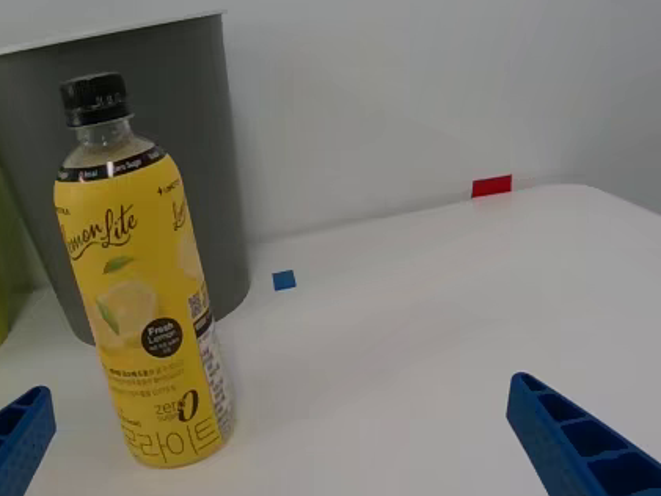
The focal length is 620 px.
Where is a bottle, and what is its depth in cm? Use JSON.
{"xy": [126, 223], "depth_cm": 28.4}
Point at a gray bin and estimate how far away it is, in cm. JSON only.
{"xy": [178, 87], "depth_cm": 41.7}
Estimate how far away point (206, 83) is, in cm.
44.0
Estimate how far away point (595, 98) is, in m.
0.633
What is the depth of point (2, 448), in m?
0.120
